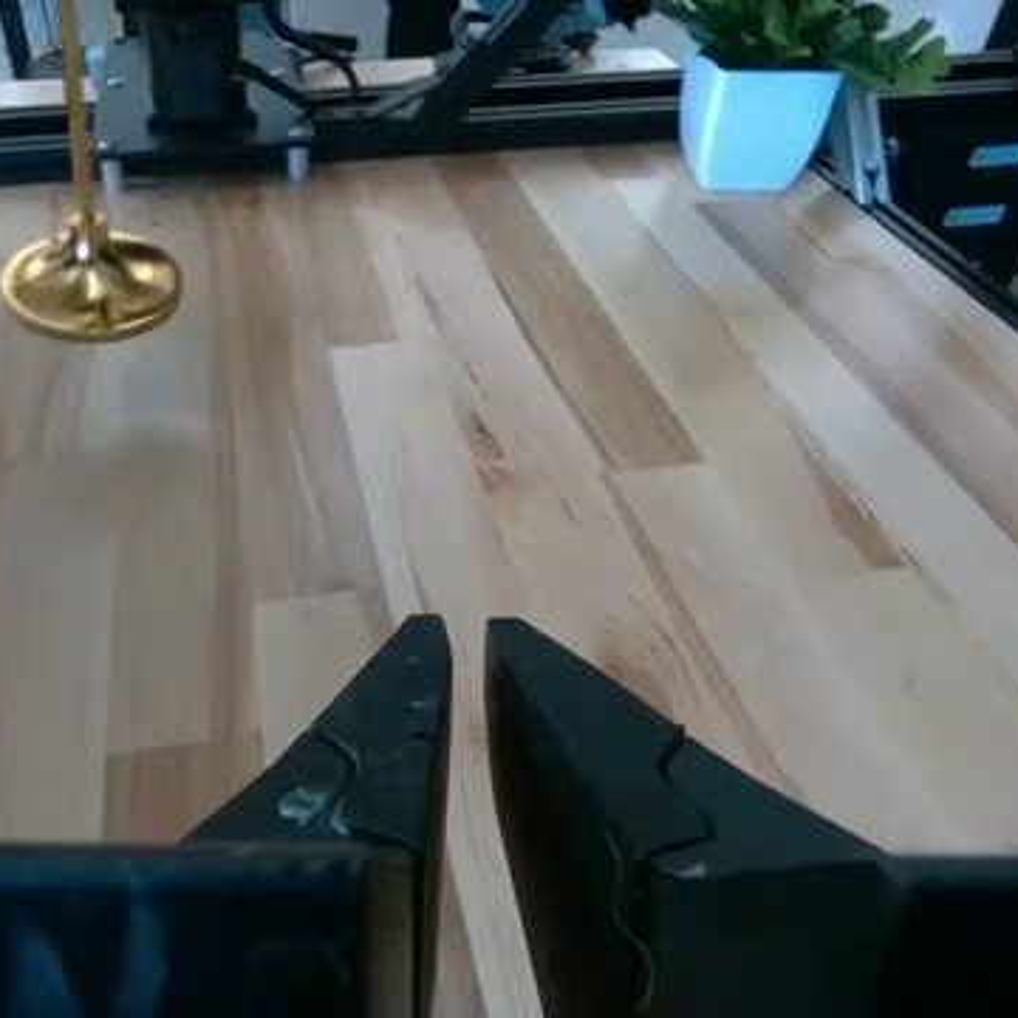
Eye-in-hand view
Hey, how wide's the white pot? 7.3 cm
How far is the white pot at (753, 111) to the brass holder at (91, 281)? 35.3 cm
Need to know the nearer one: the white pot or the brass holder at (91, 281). The brass holder
